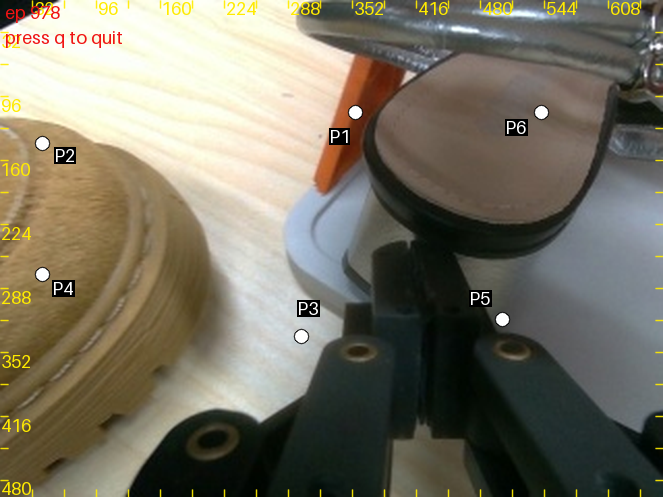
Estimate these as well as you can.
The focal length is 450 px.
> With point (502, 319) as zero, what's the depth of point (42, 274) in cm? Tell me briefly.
About -3.2 centimetres.
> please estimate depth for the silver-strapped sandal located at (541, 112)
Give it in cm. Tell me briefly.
10.8 centimetres from the camera.
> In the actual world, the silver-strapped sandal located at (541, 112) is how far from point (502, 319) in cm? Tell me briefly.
Somewhere around 6.2 centimetres.
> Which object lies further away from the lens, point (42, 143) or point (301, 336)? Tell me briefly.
I think point (301, 336).
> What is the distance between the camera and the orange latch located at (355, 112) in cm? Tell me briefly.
I'd say 15.3 centimetres.
